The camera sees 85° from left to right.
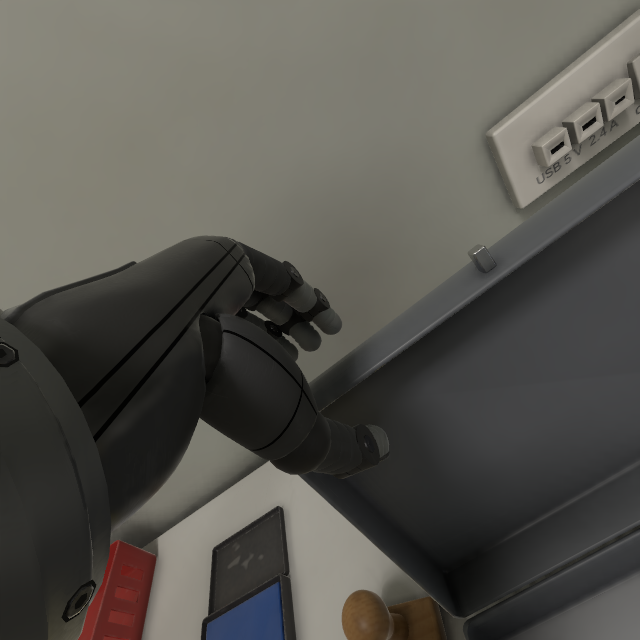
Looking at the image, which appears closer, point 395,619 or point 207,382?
point 207,382

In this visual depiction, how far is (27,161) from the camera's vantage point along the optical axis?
0.26 meters

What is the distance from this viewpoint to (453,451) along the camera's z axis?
0.20 meters

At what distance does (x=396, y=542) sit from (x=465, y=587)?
61 millimetres

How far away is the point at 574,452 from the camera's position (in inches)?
7.94

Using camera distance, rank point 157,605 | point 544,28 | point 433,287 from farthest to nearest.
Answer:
point 157,605, point 433,287, point 544,28

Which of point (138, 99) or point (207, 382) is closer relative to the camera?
point (207, 382)

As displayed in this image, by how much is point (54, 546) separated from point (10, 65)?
332 mm

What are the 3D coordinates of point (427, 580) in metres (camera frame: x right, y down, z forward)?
(0.063, 0.152, 0.203)

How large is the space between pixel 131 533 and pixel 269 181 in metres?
0.55

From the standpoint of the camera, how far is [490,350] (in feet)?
0.58

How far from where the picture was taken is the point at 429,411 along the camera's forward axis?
188mm

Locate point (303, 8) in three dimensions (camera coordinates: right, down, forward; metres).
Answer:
(-0.012, -0.222, 0.248)

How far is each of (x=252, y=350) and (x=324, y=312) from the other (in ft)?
0.29

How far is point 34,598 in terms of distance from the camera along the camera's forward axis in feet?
0.11

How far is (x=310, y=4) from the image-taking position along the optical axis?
0.25 meters

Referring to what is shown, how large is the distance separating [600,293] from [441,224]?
0.670 ft

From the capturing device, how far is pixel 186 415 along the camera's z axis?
65mm

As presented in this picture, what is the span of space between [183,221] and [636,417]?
13.73 inches

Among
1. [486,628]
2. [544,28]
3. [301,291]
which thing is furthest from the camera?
[544,28]

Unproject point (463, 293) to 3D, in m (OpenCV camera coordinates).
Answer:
(0.060, -0.011, 0.144)

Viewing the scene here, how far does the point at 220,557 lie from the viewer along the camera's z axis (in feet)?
1.38

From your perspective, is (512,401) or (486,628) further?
(486,628)
